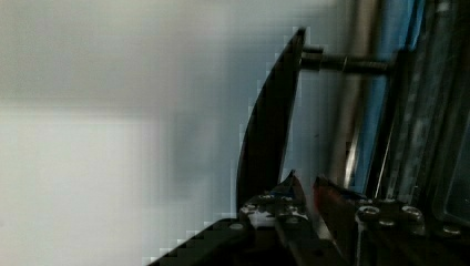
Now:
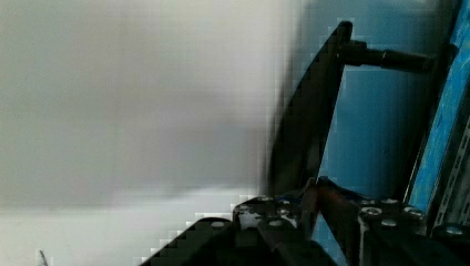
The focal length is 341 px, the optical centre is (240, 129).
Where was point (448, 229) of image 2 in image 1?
on the gripper
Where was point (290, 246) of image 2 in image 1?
on the gripper
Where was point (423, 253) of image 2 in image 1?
on the gripper
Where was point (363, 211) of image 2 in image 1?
on the gripper
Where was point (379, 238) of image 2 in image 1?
on the gripper
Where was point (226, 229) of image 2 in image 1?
on the gripper
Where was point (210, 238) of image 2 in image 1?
on the gripper
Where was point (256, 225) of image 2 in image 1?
on the gripper
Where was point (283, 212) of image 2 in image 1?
on the gripper
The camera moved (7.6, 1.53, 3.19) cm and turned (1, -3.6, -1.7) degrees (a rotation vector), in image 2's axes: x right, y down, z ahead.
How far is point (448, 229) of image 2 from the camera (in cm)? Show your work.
Same point in image 1: it moves with the camera, so can't triangulate
Estimated depth ≈ 11.3 cm
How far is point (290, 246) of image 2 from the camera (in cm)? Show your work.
Same point in image 1: it moves with the camera, so can't triangulate
Estimated depth ≈ 8.8 cm
